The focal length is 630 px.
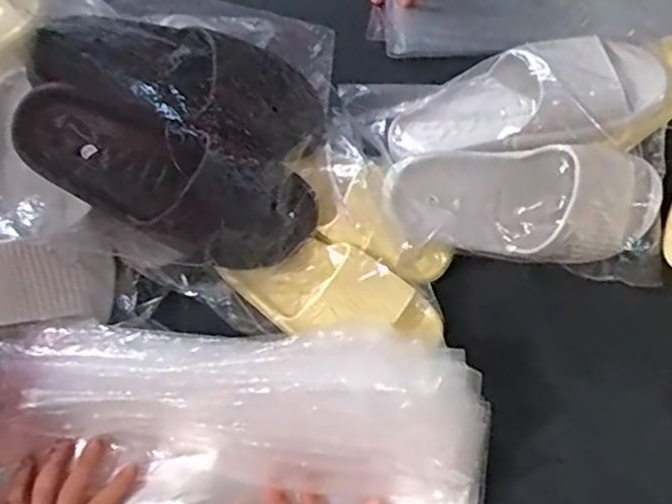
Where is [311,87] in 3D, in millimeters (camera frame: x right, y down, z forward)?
(-25, -167, 644)

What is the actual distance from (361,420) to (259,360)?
9.7cm

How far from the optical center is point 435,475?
1.555 feet

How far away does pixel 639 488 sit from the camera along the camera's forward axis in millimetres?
561

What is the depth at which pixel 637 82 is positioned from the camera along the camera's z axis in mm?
595

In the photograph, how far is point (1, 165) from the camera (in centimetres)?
55.5

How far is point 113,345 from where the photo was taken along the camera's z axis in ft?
1.803

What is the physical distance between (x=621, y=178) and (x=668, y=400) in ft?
0.669

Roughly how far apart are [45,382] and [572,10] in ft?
2.203

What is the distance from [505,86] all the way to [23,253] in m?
0.479

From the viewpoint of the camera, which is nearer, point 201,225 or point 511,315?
point 201,225

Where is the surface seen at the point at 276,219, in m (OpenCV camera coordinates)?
(-0.054, -0.030, 0.577)

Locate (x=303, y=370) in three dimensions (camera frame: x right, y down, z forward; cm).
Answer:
(-2.5, 9.3, 49.2)

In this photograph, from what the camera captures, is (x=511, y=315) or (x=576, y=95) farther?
(x=511, y=315)

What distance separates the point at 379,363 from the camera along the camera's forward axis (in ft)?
1.586

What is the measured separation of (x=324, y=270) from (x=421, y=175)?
0.412 feet

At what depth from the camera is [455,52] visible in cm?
72.0

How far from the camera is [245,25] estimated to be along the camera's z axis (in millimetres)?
657

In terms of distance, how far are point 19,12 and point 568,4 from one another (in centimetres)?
57.9

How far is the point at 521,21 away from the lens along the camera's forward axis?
2.376 feet
